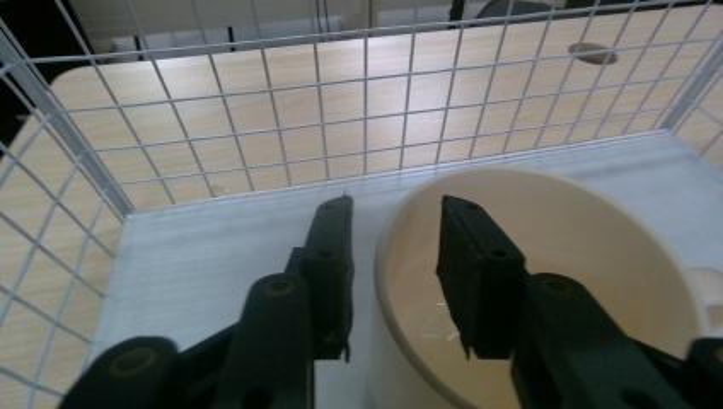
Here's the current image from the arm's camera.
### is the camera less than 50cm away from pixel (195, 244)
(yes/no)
yes

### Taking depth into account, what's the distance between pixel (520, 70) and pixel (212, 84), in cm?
30.7cm

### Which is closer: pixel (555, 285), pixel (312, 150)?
pixel (555, 285)

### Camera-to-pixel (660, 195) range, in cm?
23.5cm

